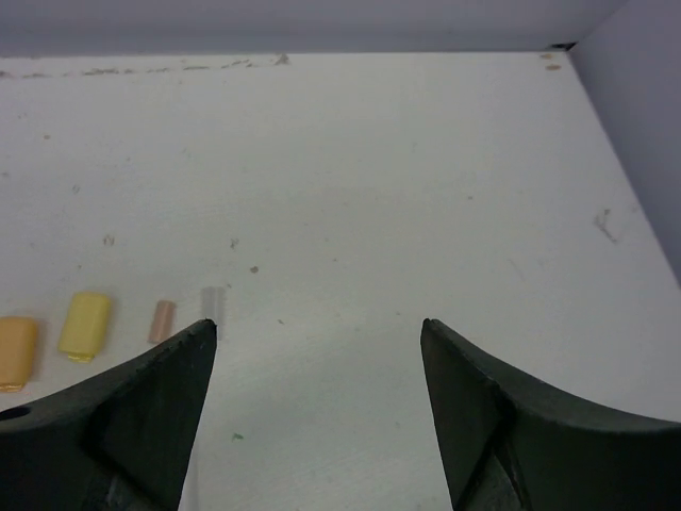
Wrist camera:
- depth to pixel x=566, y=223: 49.2 cm
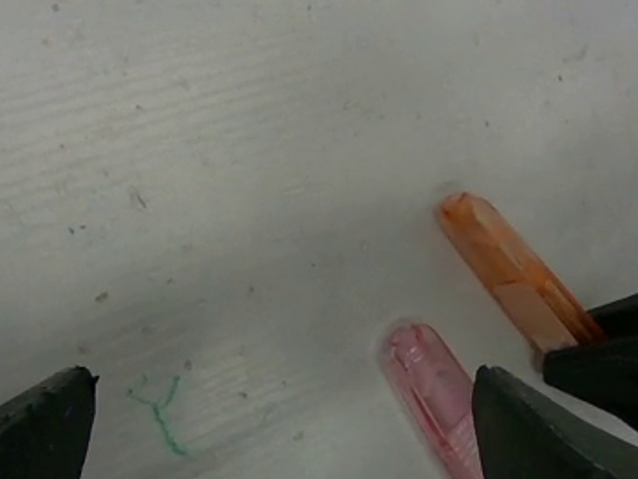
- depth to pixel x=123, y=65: 20.4 cm
